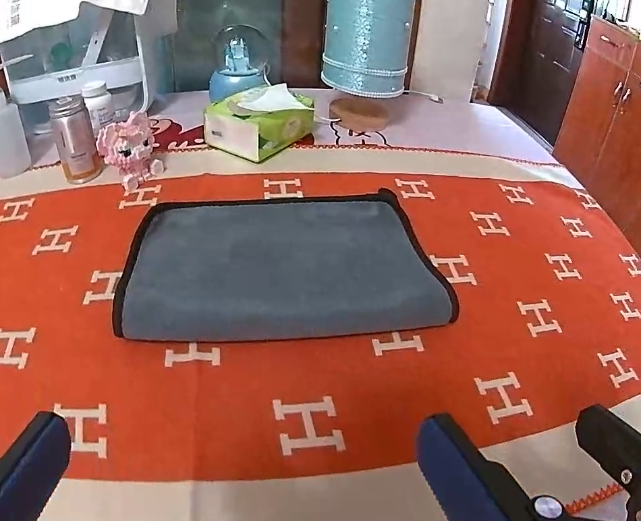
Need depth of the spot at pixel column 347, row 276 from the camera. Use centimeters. 38.2
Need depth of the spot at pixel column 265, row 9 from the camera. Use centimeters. 71.2
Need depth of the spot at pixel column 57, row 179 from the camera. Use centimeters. 48.4
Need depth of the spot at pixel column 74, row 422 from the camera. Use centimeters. 25.5
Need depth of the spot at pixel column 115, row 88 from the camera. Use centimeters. 56.5
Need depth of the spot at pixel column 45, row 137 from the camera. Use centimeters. 57.7
